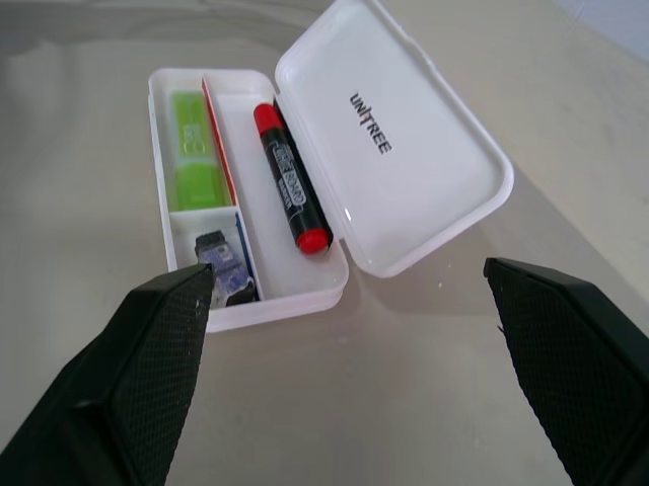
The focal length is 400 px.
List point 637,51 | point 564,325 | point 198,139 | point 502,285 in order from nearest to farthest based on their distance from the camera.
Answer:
point 564,325, point 502,285, point 198,139, point 637,51

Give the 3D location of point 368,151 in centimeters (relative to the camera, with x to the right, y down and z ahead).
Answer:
(2.9, -5.3, 23.1)

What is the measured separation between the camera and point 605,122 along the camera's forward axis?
0.399 meters

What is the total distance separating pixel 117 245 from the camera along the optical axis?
0.217 meters

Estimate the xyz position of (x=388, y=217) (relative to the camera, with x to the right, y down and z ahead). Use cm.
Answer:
(3.6, -1.3, 20.9)

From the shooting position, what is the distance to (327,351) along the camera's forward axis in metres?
0.199

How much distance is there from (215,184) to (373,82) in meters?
0.114

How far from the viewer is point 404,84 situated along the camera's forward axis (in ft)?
0.741

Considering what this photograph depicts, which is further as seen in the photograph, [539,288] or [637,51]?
[637,51]

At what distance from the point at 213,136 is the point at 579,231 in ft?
0.882

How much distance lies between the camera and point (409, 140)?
0.213 meters

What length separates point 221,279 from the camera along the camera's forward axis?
0.637ft

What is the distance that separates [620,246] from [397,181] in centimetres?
19.6

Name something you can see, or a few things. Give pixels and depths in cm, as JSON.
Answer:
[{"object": "red marker", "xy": [291, 193], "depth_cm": 23.4}, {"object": "green marker", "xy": [194, 142], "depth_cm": 24.9}]

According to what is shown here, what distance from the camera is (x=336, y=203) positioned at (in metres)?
0.236

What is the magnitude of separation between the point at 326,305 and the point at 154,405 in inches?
5.67

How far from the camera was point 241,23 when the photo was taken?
36.9 centimetres
